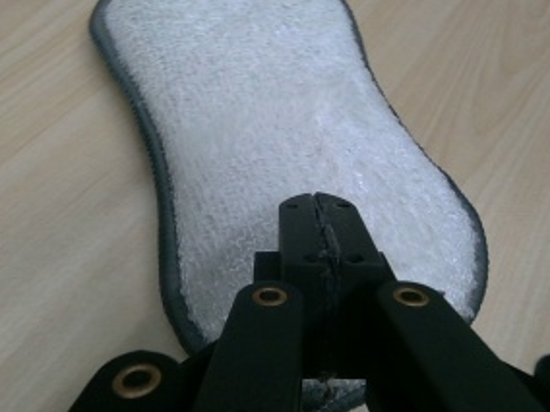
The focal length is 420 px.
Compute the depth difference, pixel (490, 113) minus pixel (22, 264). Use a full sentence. The camera's distance to pixel (490, 113) is greater than its distance to pixel (22, 264) by 6.2 centimetres.
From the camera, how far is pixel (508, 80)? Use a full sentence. The estimated depth of pixel (508, 80) from the camera is 19.1 centimetres.
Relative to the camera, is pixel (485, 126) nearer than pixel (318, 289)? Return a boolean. False
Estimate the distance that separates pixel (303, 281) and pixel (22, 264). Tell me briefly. The 3D distance between pixel (303, 281) and pixel (22, 264) comes to 8.6 centimetres.
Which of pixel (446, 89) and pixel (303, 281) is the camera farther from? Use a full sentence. Between pixel (446, 89) and pixel (303, 281), the one lying at greater depth is pixel (446, 89).
